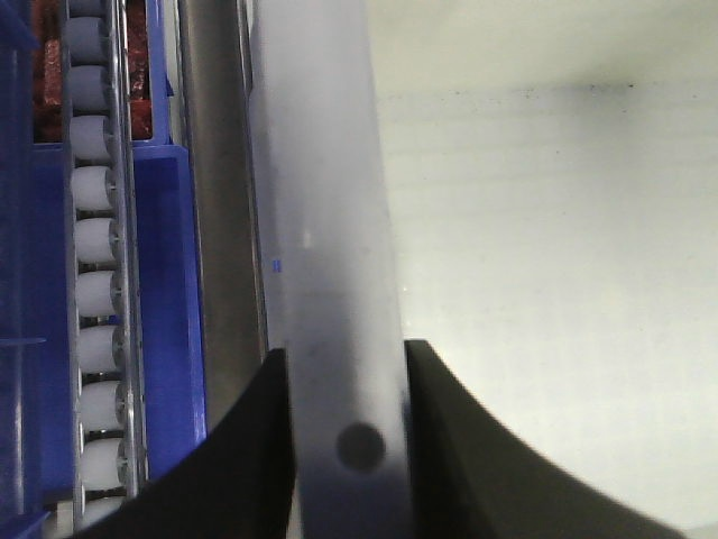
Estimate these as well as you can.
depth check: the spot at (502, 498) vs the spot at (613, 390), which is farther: The spot at (613, 390).
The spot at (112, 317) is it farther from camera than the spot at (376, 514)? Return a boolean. True
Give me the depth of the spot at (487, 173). 297 mm.
